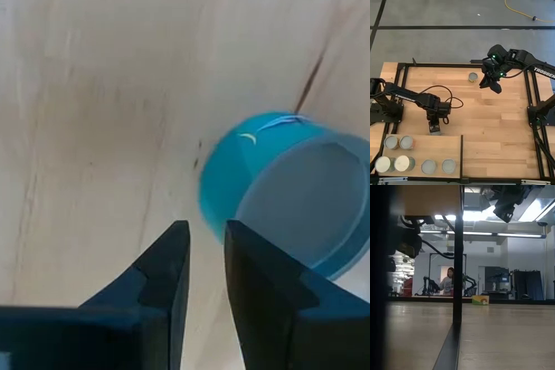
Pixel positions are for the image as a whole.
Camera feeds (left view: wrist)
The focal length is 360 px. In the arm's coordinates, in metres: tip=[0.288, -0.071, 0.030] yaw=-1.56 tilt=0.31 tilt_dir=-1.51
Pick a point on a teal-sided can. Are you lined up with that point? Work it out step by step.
Teal-sided can: pixel (297, 205)
Where the gripper would land: (167, 191)
Offset right in the picture ~ 0.043 m
Offset up in the picture ~ -0.001 m
Picture right, in the arm's axes = (cos(yaw), sin(yaw)) = (cos(-1.56), sin(-1.56)) = (0.011, -1.000)
Picture up, in the arm's axes = (-sin(yaw), cos(yaw)) = (1.000, 0.011)
Move = offset right * picture right + offset up * picture up = 0.043 * (0.011, -1.000) + (-0.001) * (1.000, 0.011) = (-0.001, -0.043) m
Goal = tip + move = (0.288, -0.071) + (-0.001, -0.043) = (0.287, -0.114) m
Length of the move = sqrt((-0.001)**2 + (-0.043)**2) = 0.043 m
Lined up (within 0.02 m)? 0.043 >= 0.02, so no
